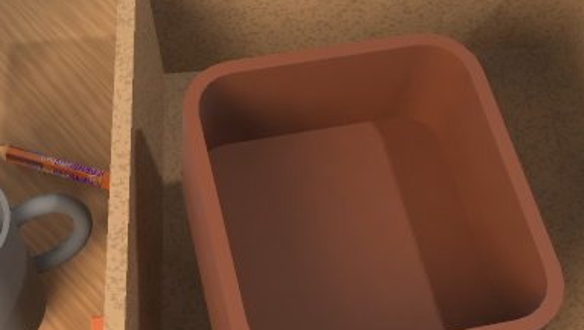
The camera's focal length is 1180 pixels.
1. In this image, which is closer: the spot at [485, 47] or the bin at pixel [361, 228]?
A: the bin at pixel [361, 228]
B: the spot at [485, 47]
A
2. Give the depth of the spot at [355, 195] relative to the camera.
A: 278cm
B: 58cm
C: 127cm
B
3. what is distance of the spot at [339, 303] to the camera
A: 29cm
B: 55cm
B
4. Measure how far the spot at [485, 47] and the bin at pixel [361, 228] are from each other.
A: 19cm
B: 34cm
A
